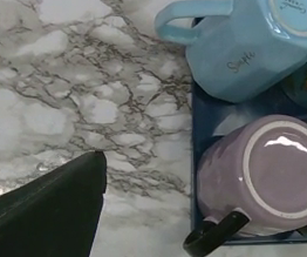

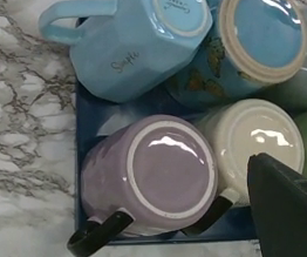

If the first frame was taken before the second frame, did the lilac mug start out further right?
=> yes
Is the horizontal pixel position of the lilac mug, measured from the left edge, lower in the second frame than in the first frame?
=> yes
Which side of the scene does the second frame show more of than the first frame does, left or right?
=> right
